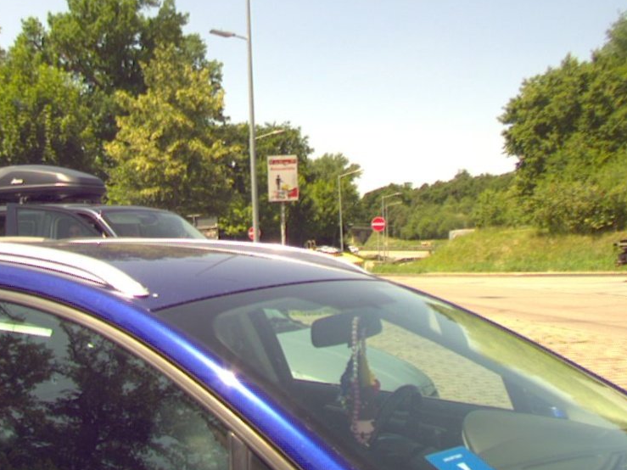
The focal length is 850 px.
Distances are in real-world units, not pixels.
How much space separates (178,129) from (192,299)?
74.1ft

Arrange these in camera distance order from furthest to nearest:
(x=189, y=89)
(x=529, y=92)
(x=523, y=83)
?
(x=523, y=83)
(x=529, y=92)
(x=189, y=89)

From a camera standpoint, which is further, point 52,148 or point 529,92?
point 529,92

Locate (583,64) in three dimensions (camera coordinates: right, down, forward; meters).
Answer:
(15.25, -9.74, 54.55)

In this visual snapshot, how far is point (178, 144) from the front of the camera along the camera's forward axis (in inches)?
918

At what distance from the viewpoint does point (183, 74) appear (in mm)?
25026

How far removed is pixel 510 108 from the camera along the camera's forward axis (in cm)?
5322

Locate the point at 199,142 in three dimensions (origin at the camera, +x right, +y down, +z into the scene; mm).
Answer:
(-3330, -2621, 24427)

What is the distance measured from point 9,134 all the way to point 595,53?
35.9 m

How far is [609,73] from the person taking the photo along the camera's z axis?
168ft

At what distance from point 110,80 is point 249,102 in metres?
45.0

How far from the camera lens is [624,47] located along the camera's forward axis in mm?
54360

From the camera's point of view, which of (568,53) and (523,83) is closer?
(568,53)

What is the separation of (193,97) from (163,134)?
1359 mm

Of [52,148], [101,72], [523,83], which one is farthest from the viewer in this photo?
[101,72]

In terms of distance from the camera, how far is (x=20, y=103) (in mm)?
33102

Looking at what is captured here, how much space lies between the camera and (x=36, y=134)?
33.2 metres

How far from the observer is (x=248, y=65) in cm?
2745

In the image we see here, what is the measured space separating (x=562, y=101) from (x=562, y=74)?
2.91m

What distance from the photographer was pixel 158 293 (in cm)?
243

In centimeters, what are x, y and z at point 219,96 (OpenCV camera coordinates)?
(-272, -384, 2417)

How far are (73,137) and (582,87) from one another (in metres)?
30.0
